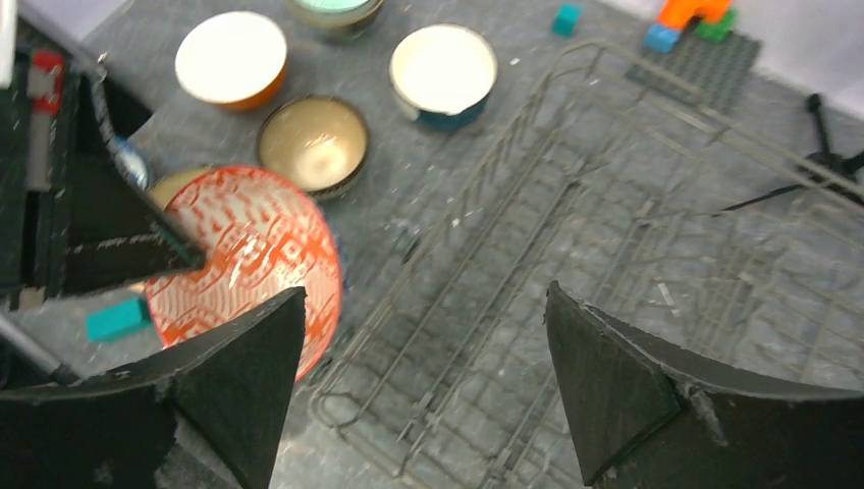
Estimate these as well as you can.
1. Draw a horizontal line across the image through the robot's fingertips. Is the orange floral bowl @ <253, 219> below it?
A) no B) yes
A
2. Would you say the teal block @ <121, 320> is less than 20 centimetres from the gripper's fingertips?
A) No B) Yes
A
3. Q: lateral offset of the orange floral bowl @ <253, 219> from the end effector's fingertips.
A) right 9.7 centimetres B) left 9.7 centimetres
B
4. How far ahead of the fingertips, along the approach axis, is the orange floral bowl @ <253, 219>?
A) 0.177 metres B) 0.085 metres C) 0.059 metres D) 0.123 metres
B
